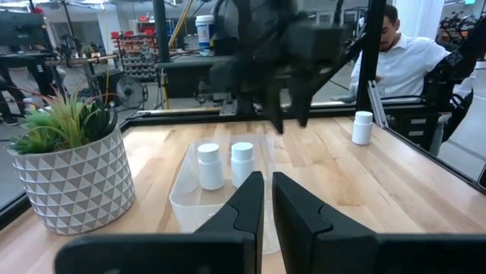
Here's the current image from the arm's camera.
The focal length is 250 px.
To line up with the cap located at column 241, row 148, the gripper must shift left.
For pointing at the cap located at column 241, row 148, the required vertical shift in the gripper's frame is down.
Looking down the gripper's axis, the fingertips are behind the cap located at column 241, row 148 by 28 cm.
